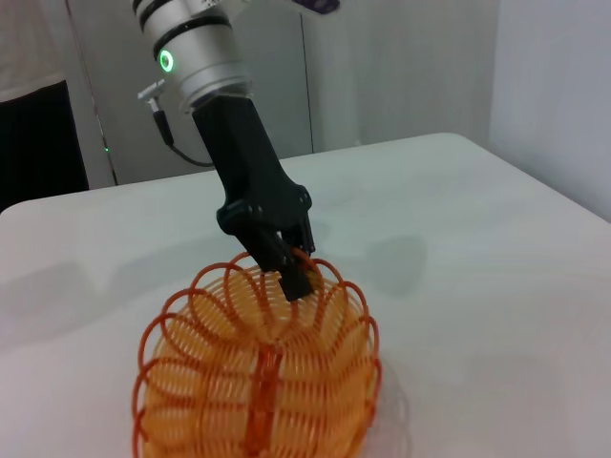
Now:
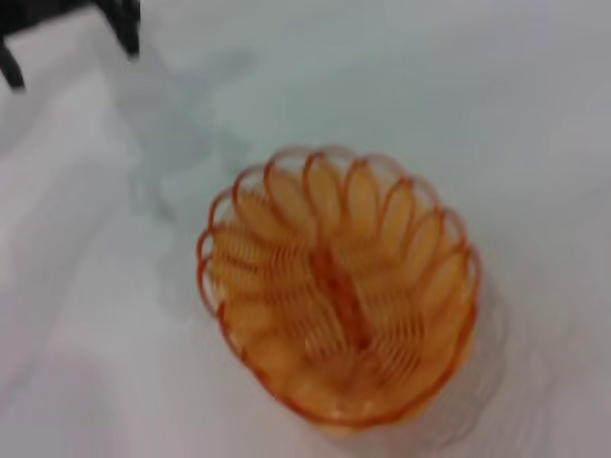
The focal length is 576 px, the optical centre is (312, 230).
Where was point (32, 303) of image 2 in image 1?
out of view
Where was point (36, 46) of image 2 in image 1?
[73, 213]
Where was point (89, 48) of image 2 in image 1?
[123, 223]
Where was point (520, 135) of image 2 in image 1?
[552, 388]
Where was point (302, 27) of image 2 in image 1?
[332, 235]
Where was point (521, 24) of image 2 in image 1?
[552, 268]
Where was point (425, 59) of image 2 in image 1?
[452, 287]
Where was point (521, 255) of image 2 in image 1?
out of view
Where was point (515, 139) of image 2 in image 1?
[546, 392]
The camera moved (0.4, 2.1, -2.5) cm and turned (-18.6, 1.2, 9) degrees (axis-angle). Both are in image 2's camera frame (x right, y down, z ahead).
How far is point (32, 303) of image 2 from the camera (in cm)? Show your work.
In image 1: out of view, so can't triangulate
Depth by eye: about 39.7 cm
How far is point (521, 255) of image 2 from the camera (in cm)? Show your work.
In image 1: out of view, so can't triangulate
Depth by eye: about 36.1 cm
